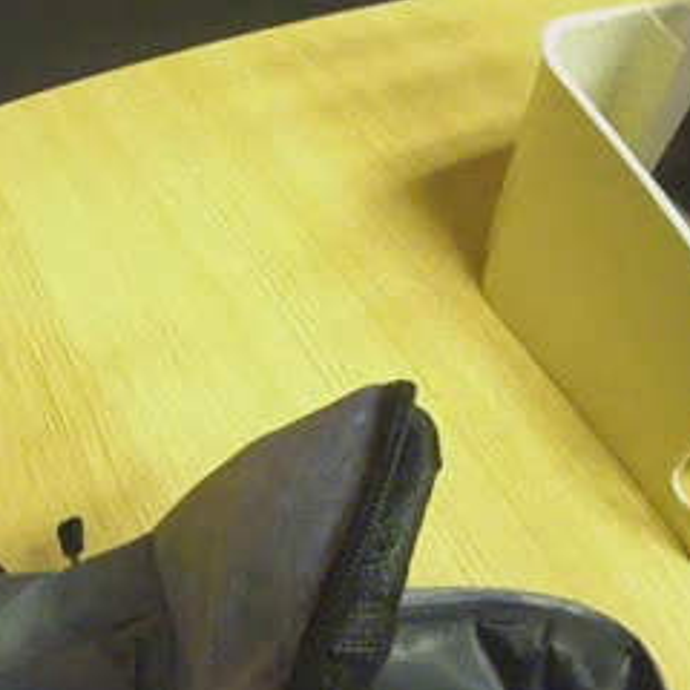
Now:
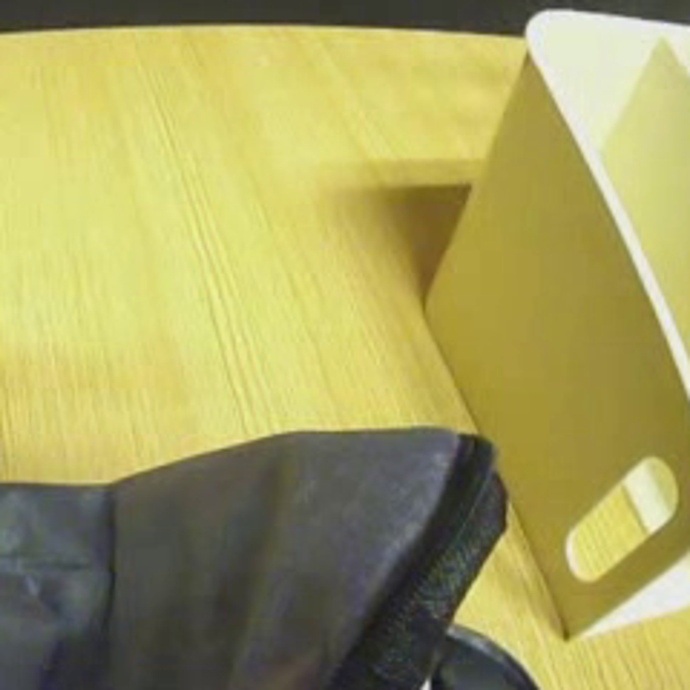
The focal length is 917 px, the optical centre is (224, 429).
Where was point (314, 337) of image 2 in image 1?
[399, 344]
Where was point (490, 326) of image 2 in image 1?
[547, 292]
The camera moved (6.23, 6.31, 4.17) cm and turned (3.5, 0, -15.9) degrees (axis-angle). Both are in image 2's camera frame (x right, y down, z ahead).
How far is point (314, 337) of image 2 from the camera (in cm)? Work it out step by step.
Same point in image 1: (399, 344)
Lens distortion: too large to triangulate
Depth ≈ 48.9 cm
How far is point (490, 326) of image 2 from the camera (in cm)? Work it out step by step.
Same point in image 1: (547, 292)
Lens distortion: too large to triangulate
Depth ≈ 44.0 cm
